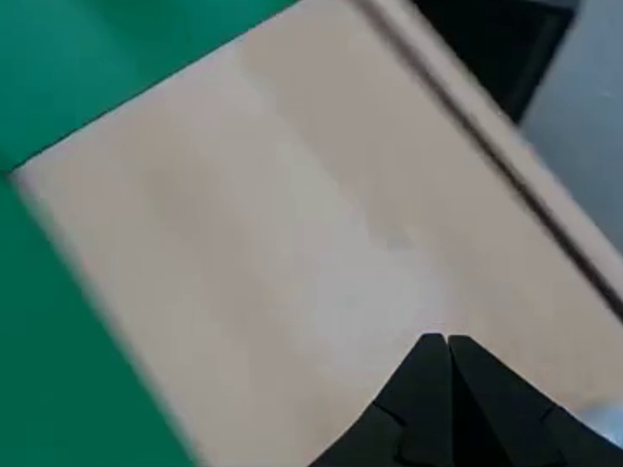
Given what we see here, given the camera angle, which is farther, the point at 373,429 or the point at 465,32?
the point at 465,32

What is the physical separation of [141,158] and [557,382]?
23.3cm

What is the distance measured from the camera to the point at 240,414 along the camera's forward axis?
25.9 centimetres

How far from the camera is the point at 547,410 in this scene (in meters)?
0.068

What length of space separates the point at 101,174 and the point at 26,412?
0.432ft

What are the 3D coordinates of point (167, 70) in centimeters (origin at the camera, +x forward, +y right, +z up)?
(36.8, -8.7, 10.0)

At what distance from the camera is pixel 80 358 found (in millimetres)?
318

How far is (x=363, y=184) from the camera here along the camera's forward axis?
28.8 cm

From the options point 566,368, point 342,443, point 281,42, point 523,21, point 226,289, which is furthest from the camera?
point 523,21

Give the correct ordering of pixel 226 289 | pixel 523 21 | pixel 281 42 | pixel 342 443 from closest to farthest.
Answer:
pixel 342 443 < pixel 226 289 < pixel 281 42 < pixel 523 21

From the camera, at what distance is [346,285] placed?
0.272 m

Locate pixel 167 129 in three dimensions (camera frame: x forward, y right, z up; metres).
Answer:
(0.305, -0.072, 0.053)

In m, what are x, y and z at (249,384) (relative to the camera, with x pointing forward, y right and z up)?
(0.263, -0.028, -0.070)

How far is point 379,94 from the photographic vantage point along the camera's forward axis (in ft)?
0.997

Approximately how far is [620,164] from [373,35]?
1.028m

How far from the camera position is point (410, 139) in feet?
0.964

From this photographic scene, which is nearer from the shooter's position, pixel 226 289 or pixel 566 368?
pixel 566 368

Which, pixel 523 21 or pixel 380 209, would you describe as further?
pixel 523 21

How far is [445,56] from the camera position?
1.024 ft

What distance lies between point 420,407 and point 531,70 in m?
0.833

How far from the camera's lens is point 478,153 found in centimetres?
28.7

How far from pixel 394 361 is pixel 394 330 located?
1.5 centimetres
